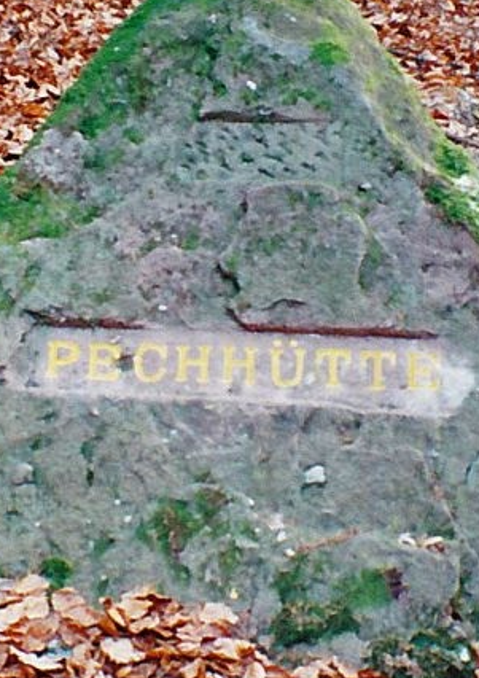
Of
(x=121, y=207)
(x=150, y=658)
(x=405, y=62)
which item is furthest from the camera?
(x=405, y=62)

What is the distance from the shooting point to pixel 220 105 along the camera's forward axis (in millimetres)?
4690

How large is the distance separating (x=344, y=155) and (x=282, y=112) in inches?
10.4

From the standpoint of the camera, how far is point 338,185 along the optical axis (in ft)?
15.0

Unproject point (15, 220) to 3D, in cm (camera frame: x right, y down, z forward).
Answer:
(-75, -40, 452)

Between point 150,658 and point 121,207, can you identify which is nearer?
point 150,658

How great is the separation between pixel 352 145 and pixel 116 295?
37.7 inches

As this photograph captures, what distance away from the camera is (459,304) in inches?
176

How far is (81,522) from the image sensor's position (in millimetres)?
4084

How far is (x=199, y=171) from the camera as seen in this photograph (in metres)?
4.59

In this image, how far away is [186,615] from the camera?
3.97 meters

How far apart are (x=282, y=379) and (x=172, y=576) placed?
29.1 inches

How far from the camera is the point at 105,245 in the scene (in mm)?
4461

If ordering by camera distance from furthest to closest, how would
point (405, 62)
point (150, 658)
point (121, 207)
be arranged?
point (405, 62) > point (121, 207) > point (150, 658)

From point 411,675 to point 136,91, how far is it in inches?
85.4

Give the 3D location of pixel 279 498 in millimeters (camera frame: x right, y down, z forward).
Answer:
(122, 492, 4158)

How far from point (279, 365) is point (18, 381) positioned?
83cm

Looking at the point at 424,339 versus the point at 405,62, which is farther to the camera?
the point at 405,62

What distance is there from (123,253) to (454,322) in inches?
43.1

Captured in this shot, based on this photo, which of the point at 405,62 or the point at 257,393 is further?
the point at 405,62

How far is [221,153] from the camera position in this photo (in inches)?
182

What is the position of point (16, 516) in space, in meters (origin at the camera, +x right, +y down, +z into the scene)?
(-0.68, 0.54, 4.07)

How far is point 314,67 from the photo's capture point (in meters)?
4.75
